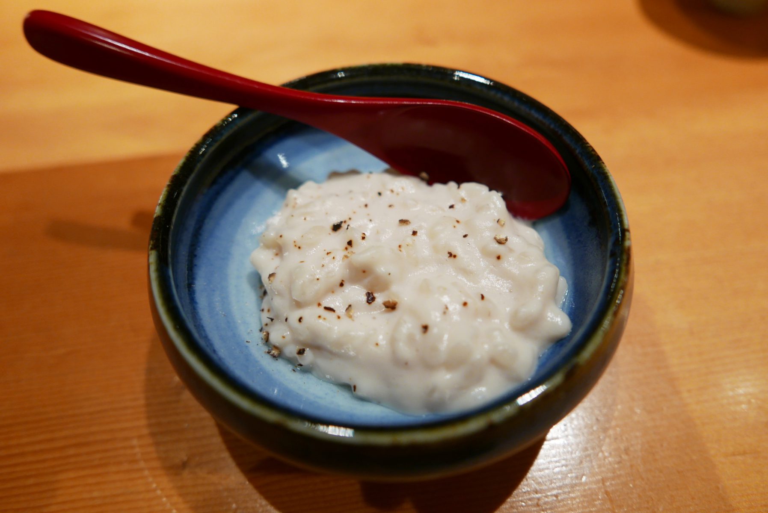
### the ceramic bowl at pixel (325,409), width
11.5cm

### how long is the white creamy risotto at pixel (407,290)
7.8cm

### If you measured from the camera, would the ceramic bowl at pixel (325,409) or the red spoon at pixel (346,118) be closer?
The ceramic bowl

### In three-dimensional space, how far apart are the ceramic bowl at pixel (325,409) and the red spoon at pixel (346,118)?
8.4cm

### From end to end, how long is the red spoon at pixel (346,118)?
15.7cm

